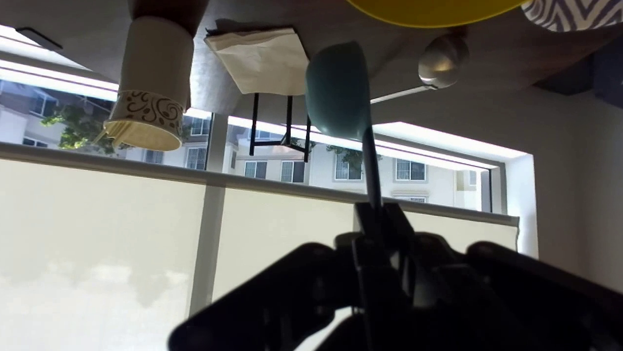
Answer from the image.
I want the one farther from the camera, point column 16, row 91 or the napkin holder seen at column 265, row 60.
point column 16, row 91
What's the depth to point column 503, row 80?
57.0 centimeters
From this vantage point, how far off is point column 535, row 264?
11.1 centimeters
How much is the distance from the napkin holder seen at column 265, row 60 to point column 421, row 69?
23.1 centimeters
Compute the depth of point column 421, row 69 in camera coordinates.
47.0 centimeters
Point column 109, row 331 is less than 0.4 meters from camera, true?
no
